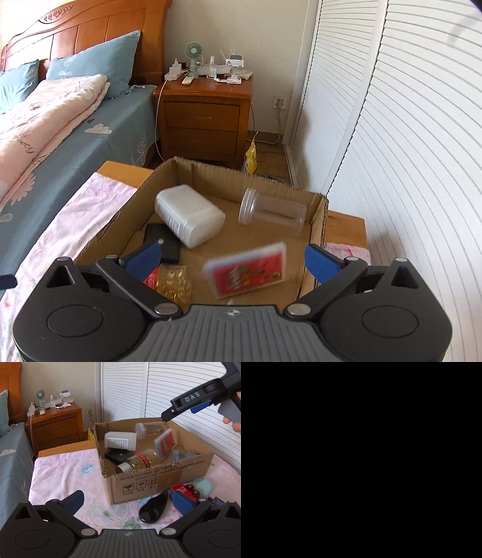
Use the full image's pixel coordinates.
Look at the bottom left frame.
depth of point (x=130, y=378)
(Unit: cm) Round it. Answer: 87
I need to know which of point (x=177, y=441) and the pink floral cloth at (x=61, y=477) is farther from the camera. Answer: point (x=177, y=441)
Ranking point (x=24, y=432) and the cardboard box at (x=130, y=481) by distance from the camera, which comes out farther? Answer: point (x=24, y=432)
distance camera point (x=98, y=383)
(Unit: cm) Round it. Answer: 132
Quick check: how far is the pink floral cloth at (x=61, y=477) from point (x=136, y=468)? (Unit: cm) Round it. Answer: 19
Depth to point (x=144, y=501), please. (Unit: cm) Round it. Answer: 26
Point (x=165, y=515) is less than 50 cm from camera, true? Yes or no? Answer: yes
